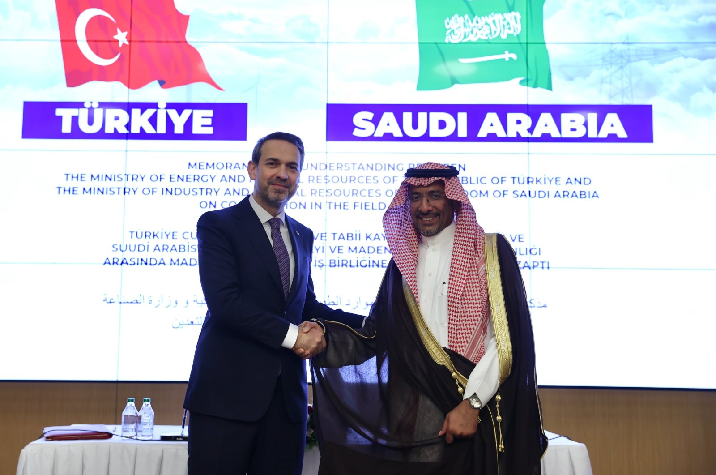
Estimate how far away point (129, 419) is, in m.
3.162
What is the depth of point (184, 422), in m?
3.008
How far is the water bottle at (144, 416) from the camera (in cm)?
315.8
